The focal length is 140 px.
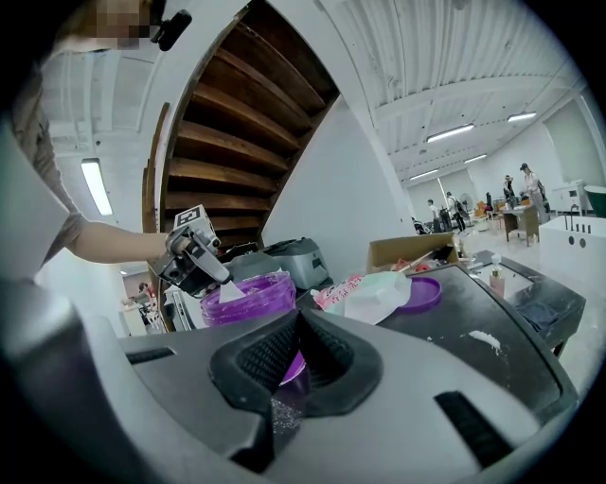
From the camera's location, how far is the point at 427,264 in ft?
2.196

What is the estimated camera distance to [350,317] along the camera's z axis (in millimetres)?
256

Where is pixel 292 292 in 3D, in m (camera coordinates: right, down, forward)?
(-0.021, 0.083, 0.217)

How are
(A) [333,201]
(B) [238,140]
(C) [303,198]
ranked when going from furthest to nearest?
(C) [303,198], (A) [333,201], (B) [238,140]

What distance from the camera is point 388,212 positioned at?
3.967 ft

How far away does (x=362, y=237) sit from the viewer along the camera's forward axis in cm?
134.2

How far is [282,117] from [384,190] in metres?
1.193

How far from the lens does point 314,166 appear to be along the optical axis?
4.747 ft

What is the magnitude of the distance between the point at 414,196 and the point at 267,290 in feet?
17.366

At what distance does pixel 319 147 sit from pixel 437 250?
1.440 m

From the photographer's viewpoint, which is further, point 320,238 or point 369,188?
point 320,238

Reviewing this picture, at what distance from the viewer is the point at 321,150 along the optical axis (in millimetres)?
1380

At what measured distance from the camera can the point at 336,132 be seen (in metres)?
1.275

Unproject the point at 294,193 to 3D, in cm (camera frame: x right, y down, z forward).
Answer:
(-13.3, -55.2, 161.7)

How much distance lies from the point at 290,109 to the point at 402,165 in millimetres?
4274

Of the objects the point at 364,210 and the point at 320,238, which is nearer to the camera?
the point at 364,210

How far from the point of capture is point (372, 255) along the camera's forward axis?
864 mm
